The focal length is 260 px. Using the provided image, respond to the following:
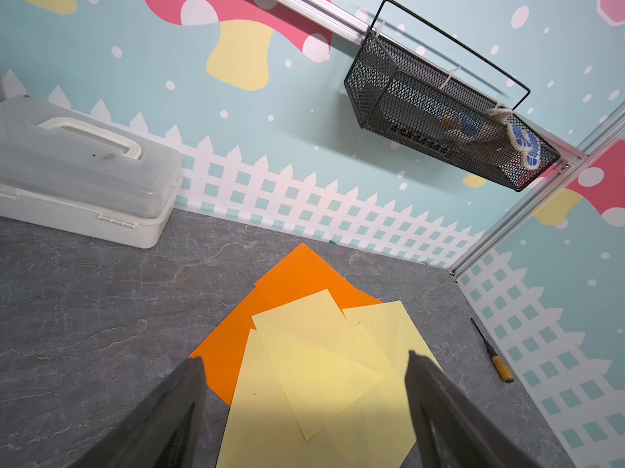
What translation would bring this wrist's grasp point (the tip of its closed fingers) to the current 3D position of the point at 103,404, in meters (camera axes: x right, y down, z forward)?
(-0.248, 0.144, 0.212)

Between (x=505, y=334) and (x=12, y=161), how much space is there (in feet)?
3.737

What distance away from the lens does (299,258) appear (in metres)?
0.630

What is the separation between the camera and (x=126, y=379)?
334 millimetres

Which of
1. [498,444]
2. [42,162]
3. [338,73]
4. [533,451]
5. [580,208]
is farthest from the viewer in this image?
[580,208]

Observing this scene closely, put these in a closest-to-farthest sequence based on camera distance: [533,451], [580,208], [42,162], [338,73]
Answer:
[42,162] → [338,73] → [533,451] → [580,208]

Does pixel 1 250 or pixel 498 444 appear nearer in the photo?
pixel 498 444

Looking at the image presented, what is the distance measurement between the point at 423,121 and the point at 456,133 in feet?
0.217

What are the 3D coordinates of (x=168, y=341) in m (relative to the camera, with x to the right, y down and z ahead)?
(-0.215, 0.150, 0.385)

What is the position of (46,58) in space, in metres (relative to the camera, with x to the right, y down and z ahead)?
(-0.423, -0.261, 0.389)

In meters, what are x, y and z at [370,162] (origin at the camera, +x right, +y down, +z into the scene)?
(0.139, -0.162, 0.632)

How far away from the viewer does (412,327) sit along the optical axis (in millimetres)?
636

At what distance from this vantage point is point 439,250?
0.886 meters

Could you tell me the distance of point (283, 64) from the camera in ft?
1.539

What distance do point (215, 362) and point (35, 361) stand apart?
211 mm

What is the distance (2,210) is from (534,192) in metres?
1.183

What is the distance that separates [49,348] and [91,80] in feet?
1.300

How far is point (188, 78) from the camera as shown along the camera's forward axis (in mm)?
451

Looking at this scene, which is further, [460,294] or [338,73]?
[460,294]

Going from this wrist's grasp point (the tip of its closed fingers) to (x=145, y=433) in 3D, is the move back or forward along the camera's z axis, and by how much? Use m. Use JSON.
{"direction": "back", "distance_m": 0.034}

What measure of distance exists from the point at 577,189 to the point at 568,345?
0.369 meters

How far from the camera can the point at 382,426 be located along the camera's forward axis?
44.0 centimetres

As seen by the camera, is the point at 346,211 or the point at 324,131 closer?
the point at 324,131

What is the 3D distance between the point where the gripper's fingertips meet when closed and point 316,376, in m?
0.395

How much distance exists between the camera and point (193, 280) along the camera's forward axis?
0.470 metres

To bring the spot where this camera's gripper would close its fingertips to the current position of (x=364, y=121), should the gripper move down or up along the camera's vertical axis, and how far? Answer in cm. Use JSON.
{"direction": "up", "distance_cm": 20.1}

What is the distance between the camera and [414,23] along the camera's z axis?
0.459 metres
